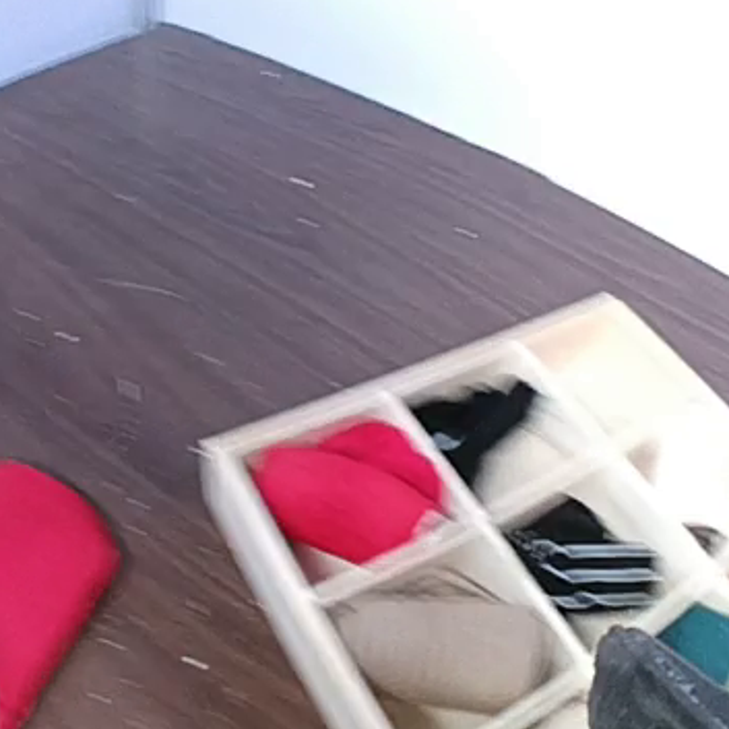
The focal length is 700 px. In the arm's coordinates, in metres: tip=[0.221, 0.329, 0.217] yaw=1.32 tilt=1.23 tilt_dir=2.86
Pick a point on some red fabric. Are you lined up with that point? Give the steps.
Red fabric: at (13, 579)
Going straight down, the gripper lands: below the image
Error right in the image ≈ -0.118 m
Error up in the image ≈ 0.100 m
Image right, in the arm's axes = (cos(yaw), sin(yaw)) = (cos(1.32), sin(1.32)) = (0.248, 0.969)
Image up, in the arm's axes = (-sin(yaw), cos(yaw)) = (-0.969, 0.248)
Move = error right × image right + error up × image up = -0.118 × (0.248, 0.969) + 0.100 × (-0.969, 0.248) = (-0.126, -0.090) m
New position = tip + move = (0.221, 0.329) + (-0.126, -0.090) = (0.095, 0.239) m
Distance to move = √((-0.126)² + (-0.090)²) = 0.155 m
Lined up (within 0.02 m)? 0.155 ≥ 0.02, so no
